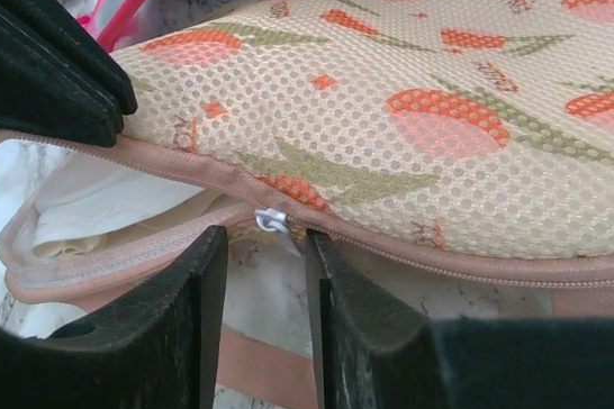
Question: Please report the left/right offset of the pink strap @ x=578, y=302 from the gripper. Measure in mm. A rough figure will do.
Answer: right by 98

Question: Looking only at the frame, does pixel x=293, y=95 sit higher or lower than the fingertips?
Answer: higher

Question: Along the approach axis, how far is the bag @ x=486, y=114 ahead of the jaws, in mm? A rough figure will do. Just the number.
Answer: 6

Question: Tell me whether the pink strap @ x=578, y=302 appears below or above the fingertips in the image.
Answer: below

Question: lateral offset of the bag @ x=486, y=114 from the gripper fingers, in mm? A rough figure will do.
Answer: right by 57

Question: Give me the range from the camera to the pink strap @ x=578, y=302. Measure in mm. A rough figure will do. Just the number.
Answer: 151

